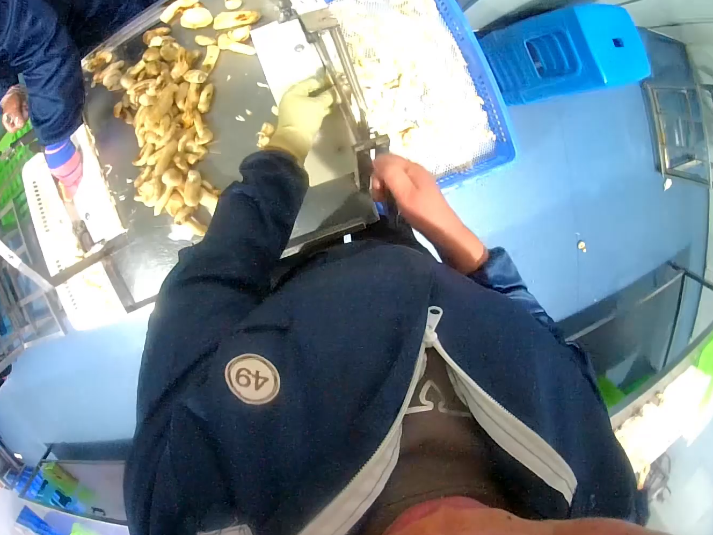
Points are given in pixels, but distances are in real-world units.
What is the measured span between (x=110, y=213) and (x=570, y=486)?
782 mm

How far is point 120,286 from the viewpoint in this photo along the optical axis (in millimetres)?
595

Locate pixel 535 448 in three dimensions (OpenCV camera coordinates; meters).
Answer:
(0.089, 0.086, 0.126)

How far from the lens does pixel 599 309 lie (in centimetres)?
145.7

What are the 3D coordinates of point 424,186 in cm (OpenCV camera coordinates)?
(7.6, -9.0, 35.5)

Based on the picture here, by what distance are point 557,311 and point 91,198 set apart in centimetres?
192.5

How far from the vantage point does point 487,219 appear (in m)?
1.415

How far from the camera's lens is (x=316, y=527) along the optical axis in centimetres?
11.0

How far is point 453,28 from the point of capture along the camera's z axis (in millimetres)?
641

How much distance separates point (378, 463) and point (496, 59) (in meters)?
1.334

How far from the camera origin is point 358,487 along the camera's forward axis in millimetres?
122

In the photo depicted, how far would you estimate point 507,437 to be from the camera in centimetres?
13.2

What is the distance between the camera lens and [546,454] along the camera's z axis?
125 millimetres

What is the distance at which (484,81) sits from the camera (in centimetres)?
68.3

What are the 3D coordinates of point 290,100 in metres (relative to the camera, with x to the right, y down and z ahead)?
(-0.090, -0.237, 0.418)
